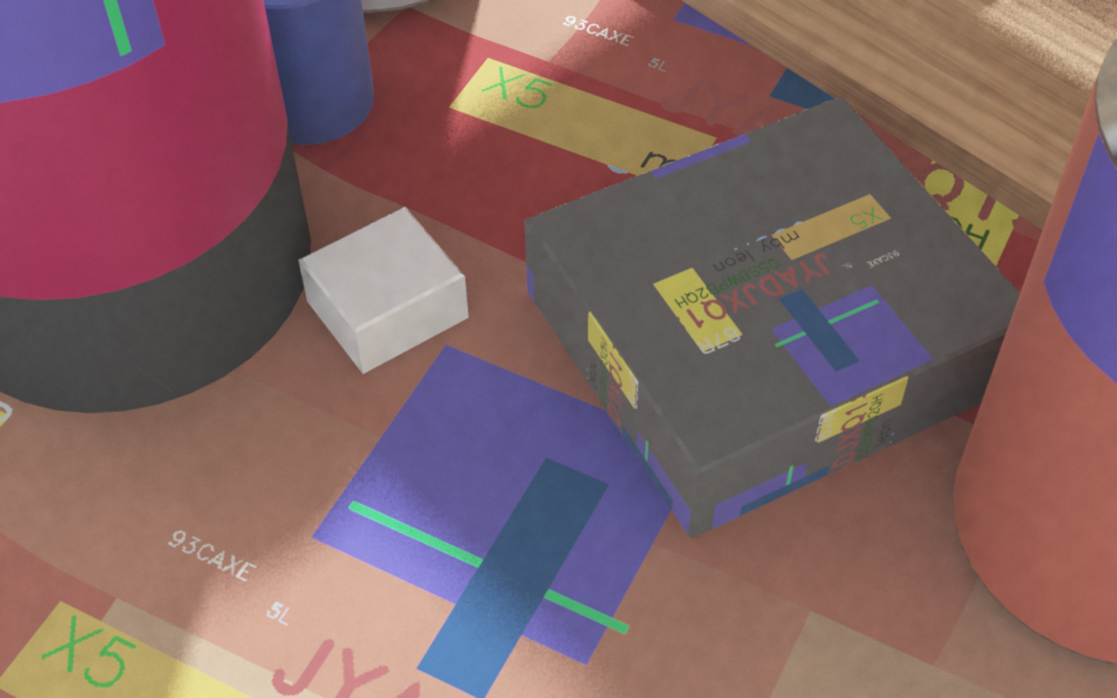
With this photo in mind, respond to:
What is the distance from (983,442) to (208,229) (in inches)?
6.30

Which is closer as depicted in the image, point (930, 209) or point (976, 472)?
point (976, 472)

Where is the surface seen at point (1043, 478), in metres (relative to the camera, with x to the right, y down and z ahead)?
(0.086, 0.023, 0.280)

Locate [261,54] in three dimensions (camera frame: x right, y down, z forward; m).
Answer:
(-0.060, -0.059, 0.318)

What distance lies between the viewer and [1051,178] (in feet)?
1.237

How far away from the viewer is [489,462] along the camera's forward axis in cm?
34.0

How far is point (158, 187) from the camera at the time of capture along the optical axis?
11.96 inches

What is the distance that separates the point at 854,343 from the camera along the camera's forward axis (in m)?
0.326

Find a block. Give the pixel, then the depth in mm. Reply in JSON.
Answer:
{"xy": [384, 289], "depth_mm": 349}

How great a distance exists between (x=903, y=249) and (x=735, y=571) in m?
0.079

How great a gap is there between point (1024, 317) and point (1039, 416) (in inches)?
0.69

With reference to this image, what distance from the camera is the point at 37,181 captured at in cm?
29.1

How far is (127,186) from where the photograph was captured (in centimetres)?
29.9

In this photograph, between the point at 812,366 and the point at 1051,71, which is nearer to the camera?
the point at 812,366

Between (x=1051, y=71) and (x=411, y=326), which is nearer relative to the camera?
(x=411, y=326)

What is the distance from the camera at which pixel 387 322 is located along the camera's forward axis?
34.6 cm

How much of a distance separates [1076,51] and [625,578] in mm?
190

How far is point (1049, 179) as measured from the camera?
1.236ft
